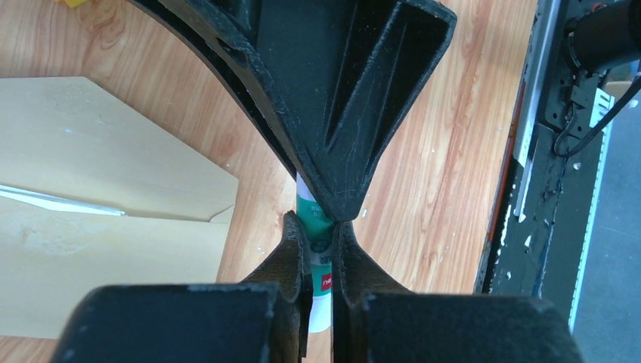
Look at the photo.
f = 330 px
[request] What's the camera depth reading for the green-and-white glue stick located at (317, 223)?
[reply] 127 mm
[request] How far must I translate sideways so my jaws align with the green-and-white glue stick located at (317, 223)?
[reply] Left 2 mm
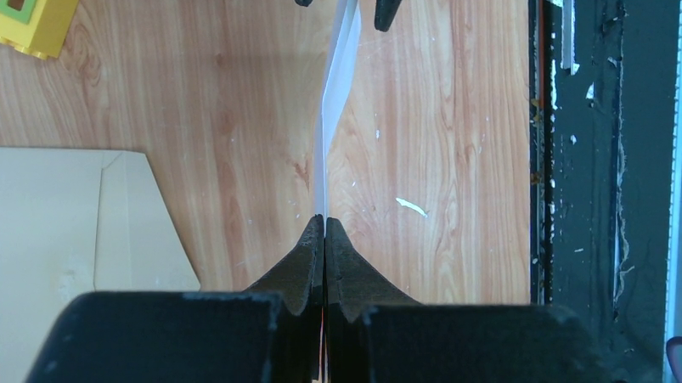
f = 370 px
[request] What's the camera depth reading for the envelope located at (80, 234)?
[reply] 295 mm
[request] How far must I translate sideways so my jaws align with the envelope located at (80, 234)?
[reply] Left 200 mm
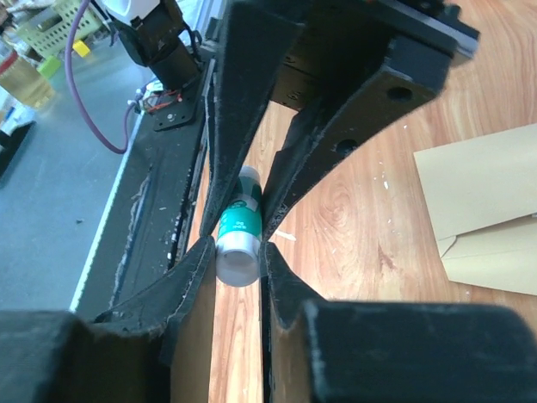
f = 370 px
[request] What's the camera depth reading for the envelope located at (504, 176)?
[reply] 295 mm
[request] How far must I translate sideways so my jaws align with the envelope located at (504, 176)?
[reply] Right 208 mm
